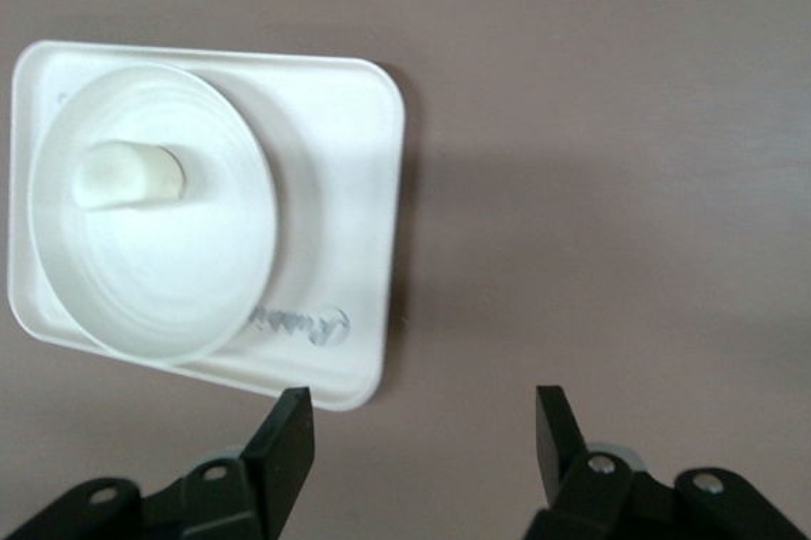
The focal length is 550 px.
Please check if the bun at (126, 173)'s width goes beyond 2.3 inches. nope
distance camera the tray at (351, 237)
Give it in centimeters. 35.0 centimeters
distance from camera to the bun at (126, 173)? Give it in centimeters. 33.9 centimeters
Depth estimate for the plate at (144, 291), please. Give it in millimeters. 392 millimeters
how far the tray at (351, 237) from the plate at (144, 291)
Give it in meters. 0.167 meters
